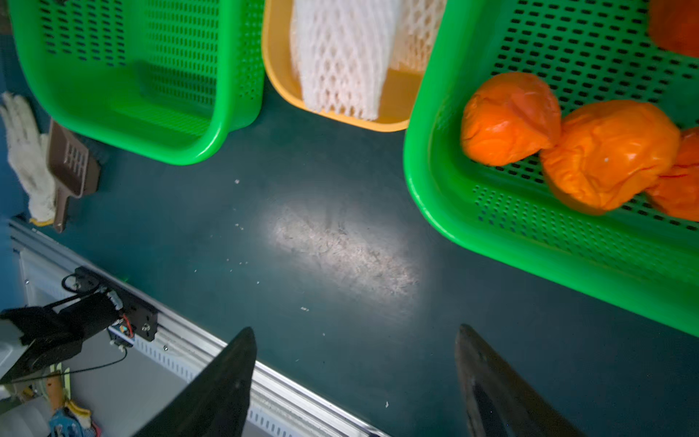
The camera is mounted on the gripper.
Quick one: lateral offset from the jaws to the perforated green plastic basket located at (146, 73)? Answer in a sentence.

Compared with the fingertips, the perforated green plastic basket located at (146, 73) sits off to the side by 11.2 inches left.

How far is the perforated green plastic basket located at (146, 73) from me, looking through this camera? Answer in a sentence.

The perforated green plastic basket located at (146, 73) is at a depth of 13.3 inches.

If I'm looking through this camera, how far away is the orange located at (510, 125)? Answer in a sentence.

The range from the camera to the orange located at (510, 125) is 6.7 inches.

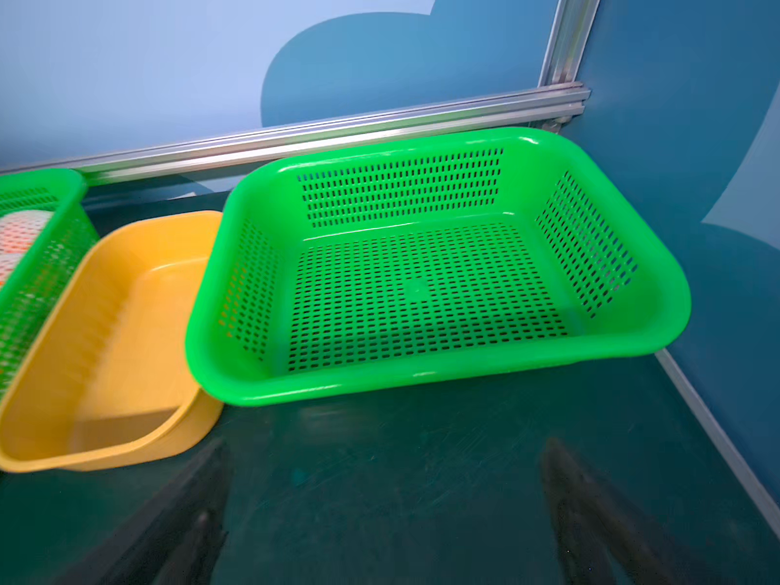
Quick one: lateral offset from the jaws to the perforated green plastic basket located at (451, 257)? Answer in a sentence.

Compared with the fingertips, the perforated green plastic basket located at (451, 257) sits off to the side by 3.3 inches right.

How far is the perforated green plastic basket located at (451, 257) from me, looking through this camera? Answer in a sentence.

The perforated green plastic basket located at (451, 257) is at a depth of 15.6 inches.

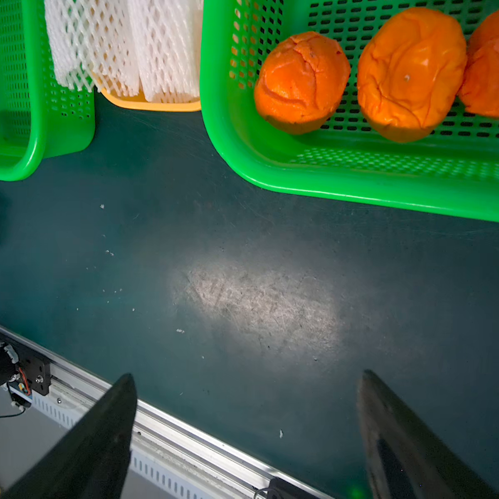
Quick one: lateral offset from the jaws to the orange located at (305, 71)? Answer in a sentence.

Compared with the fingertips, the orange located at (305, 71) sits off to the side by 1.7 inches right.

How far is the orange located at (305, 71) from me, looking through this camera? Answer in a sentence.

The orange located at (305, 71) is at a depth of 7.7 inches.

